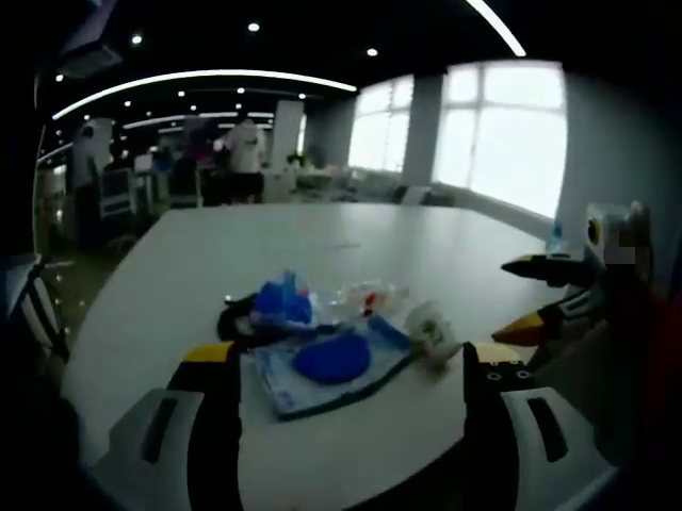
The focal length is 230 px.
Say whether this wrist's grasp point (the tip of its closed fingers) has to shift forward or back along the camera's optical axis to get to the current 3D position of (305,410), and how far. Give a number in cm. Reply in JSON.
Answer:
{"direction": "forward", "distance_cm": 7.6}

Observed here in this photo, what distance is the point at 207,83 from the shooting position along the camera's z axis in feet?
10.315

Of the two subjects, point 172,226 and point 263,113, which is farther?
point 263,113

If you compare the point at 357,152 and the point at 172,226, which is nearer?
the point at 172,226

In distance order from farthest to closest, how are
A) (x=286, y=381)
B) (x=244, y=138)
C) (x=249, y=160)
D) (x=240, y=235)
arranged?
(x=249, y=160), (x=244, y=138), (x=240, y=235), (x=286, y=381)

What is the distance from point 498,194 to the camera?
82.43 inches

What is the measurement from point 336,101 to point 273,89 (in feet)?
5.301

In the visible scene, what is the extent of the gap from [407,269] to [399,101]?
3747 millimetres

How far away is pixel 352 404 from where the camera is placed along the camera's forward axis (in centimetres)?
22.3

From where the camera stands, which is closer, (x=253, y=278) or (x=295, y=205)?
(x=253, y=278)

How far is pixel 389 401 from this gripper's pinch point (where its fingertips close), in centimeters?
17.7

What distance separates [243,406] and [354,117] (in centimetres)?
517.0

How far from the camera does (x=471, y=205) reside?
2395 mm

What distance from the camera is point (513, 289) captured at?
0.536 metres

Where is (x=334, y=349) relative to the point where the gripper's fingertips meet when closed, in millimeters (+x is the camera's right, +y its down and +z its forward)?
(-20, 88, 169)

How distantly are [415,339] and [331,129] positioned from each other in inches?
225.60

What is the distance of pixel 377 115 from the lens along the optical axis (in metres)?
3.727

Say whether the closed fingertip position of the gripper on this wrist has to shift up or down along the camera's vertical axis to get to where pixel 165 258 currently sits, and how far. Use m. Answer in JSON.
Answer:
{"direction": "up", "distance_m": 0.029}

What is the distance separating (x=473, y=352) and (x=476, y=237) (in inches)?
43.40

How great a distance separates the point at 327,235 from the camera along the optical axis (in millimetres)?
765

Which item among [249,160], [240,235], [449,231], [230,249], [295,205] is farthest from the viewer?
[249,160]

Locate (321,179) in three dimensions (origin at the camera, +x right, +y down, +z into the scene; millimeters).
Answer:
(-450, -1103, 3387)

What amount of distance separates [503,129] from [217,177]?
11.153ft

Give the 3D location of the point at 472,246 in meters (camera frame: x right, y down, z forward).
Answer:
(0.524, -0.016, 0.870)

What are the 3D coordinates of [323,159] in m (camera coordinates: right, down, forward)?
(-0.687, -2.334, 5.448)

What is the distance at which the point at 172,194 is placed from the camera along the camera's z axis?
6.178 ft

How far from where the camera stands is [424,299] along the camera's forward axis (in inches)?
18.00
